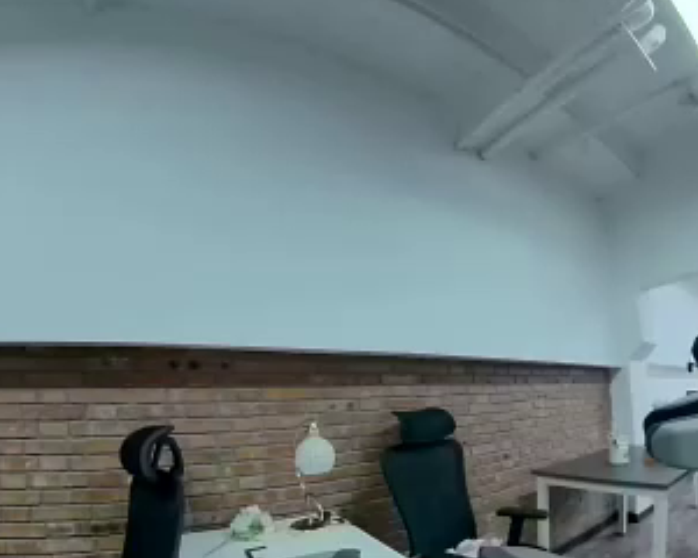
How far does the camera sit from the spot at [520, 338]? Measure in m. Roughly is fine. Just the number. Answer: 1.85
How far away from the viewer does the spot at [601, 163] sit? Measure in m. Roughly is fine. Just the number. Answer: 2.44
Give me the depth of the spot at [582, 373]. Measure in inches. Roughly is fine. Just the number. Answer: 88
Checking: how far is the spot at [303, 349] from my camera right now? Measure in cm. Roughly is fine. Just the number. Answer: 134
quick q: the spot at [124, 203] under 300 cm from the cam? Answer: Yes.
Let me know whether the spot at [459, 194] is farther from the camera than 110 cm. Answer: Yes.
